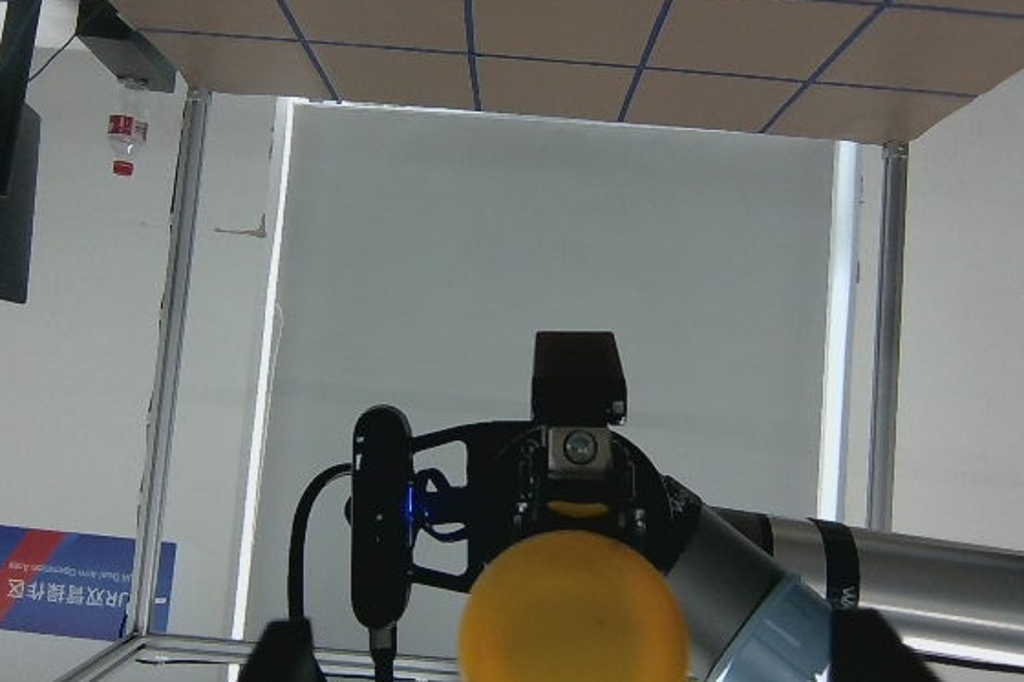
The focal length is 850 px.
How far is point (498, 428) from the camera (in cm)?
35.8
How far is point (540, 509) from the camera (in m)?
0.31
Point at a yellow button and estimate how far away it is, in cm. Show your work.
Pixel: (571, 628)
Edge pixels: (459, 648), (686, 648)
Size in the image = 686 - 459 = 227 px
True size ≈ 7.5 cm
Distance from the camera = focal length · true size / size in the image = 850 · 7.5 / 227 = 28.1 cm
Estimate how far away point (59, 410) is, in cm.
252.2
